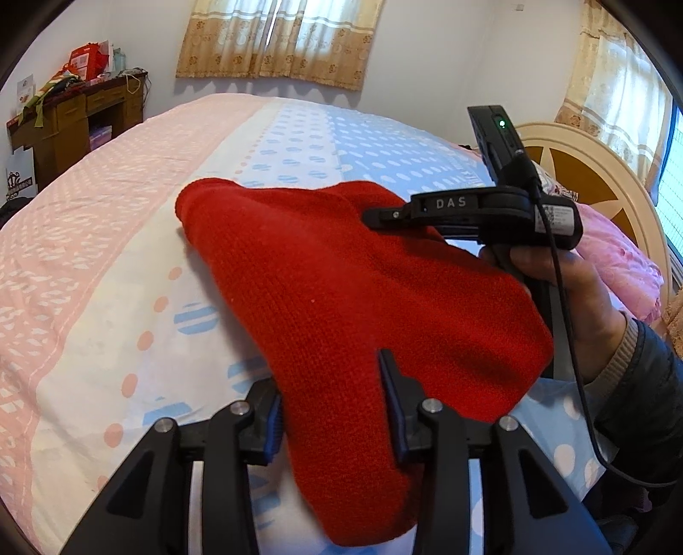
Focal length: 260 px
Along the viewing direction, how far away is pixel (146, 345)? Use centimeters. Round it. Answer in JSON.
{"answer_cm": 12}

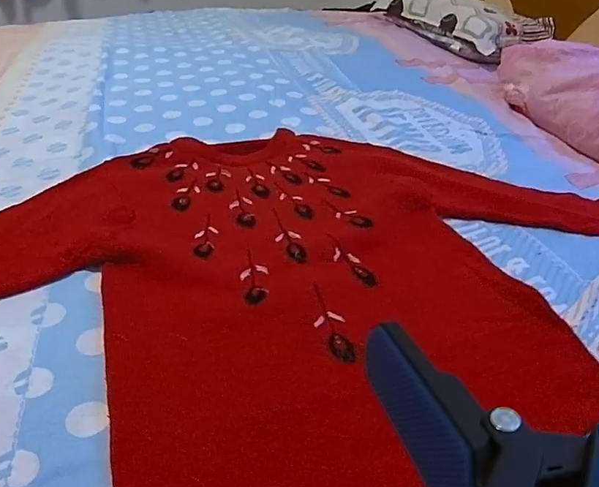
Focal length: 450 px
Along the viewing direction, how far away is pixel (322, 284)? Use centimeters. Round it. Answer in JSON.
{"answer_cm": 38}

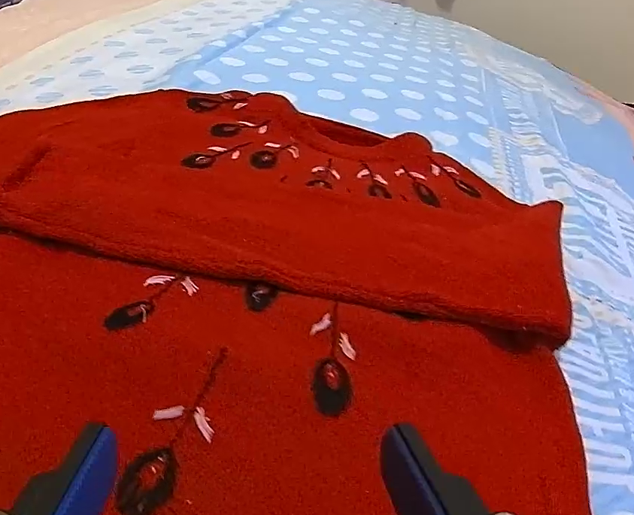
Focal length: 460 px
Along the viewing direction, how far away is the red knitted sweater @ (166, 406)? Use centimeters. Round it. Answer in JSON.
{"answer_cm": 17}

